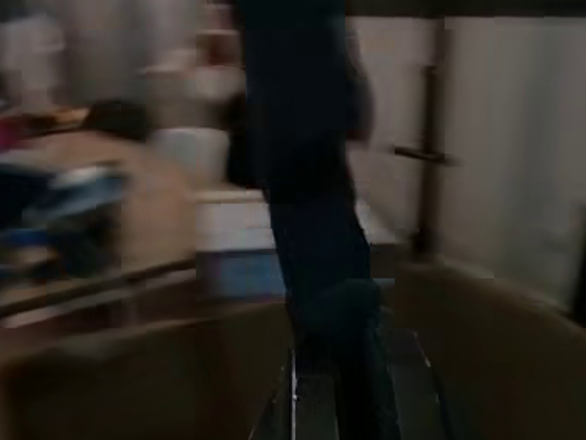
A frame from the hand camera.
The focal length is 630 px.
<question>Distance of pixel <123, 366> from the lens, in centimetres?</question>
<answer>about 34.4 cm</answer>
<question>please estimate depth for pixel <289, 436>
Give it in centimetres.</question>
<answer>about 7.8 cm</answer>
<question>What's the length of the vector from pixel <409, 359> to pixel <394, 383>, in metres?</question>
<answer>about 0.006 m</answer>
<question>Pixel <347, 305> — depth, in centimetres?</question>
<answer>about 9.6 cm</answer>
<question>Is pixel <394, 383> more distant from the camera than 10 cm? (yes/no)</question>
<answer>no</answer>
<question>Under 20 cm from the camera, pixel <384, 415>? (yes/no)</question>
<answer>yes</answer>
